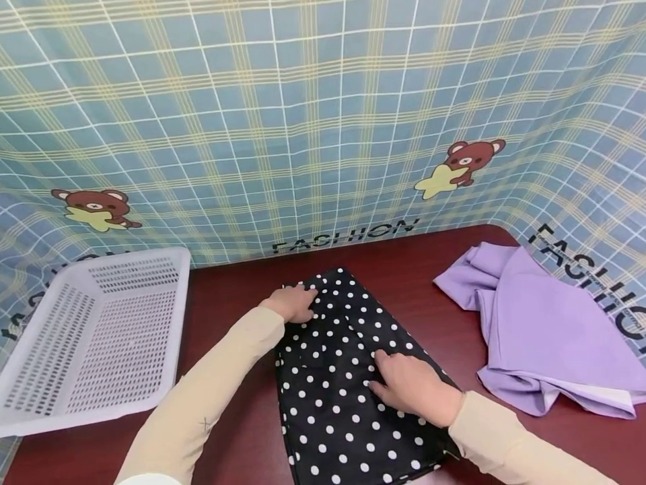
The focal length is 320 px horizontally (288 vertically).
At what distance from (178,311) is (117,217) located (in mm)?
210

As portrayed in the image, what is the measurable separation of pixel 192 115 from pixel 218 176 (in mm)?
108

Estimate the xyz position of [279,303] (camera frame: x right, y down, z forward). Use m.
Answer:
(-0.067, 0.103, 0.477)

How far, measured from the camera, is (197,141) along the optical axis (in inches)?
16.52

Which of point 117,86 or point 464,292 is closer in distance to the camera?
point 117,86

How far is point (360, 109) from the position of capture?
436 millimetres

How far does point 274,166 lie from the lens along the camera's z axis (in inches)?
18.73

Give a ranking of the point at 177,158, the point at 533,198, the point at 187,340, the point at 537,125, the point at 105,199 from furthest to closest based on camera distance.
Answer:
the point at 533,198 > the point at 187,340 > the point at 537,125 > the point at 105,199 > the point at 177,158

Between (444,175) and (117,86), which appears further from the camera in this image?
(444,175)

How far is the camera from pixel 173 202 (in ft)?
1.674

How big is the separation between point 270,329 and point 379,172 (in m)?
0.326

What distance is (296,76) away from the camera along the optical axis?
37.6cm

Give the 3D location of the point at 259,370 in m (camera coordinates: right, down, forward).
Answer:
(-0.112, 0.247, 0.544)

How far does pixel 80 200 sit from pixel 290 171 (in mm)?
336

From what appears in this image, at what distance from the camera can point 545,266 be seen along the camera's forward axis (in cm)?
72.8

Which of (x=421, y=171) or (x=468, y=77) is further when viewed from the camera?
(x=421, y=171)

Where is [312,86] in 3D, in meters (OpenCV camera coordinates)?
(-0.014, -0.213, 0.389)

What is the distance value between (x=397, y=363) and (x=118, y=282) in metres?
0.590

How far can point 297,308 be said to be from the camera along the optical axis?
0.500 m

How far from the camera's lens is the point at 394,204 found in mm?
638

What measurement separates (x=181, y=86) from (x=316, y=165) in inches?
8.53

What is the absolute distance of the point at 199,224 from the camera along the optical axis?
572mm

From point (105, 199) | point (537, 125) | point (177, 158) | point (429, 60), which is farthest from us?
point (537, 125)
